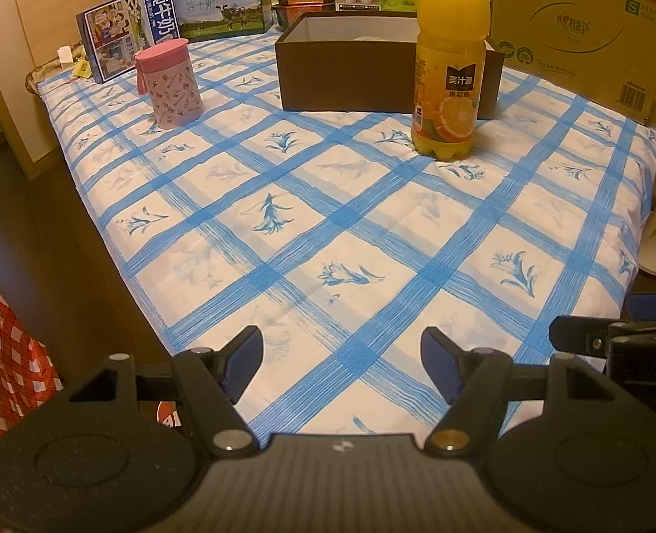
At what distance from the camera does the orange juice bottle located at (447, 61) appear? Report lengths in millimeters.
359 millimeters
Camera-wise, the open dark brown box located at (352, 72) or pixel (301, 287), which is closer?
pixel (301, 287)
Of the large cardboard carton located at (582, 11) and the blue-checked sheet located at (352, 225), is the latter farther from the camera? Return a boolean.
false
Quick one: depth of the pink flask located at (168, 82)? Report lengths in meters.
0.501 meters
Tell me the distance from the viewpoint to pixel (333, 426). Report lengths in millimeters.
249 millimeters
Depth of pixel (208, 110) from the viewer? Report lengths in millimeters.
585 millimeters
